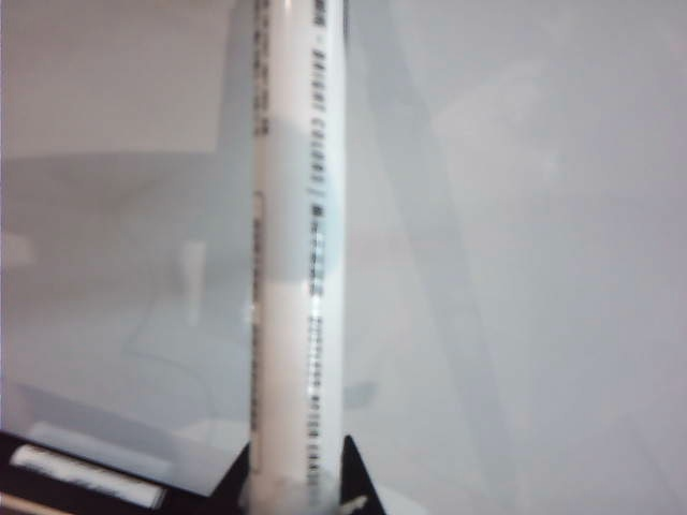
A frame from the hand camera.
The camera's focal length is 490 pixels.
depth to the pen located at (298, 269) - 77 mm
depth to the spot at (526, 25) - 275 mm
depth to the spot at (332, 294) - 79 mm
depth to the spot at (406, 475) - 301 mm
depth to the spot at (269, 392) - 75 mm
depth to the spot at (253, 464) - 77 mm
